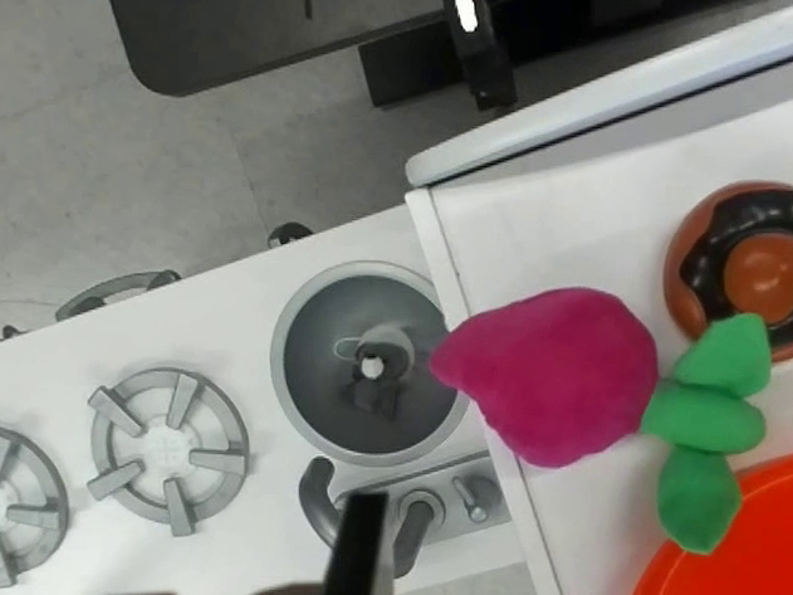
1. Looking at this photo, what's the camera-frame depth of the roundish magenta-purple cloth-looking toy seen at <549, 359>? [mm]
It's about 289 millimetres away.
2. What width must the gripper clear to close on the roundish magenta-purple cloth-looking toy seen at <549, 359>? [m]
Just about 0.058 metres.
